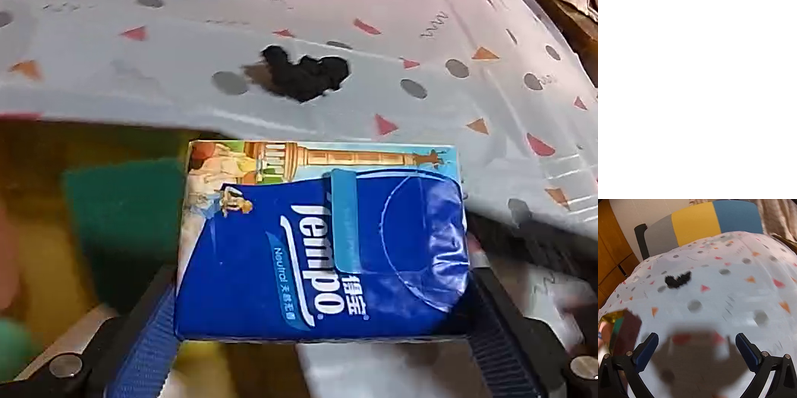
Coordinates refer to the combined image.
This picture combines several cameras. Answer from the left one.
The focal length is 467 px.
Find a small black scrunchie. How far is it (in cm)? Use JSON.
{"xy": [301, 76], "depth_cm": 38.0}
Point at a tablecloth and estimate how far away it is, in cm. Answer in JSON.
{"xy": [108, 12], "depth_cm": 39.9}
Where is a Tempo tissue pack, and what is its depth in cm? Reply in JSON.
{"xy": [325, 250], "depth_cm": 10.5}
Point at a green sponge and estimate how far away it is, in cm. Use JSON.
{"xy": [123, 216], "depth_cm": 21.4}
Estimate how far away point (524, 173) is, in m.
0.446
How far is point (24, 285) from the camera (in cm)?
19.7
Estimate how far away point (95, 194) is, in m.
0.215
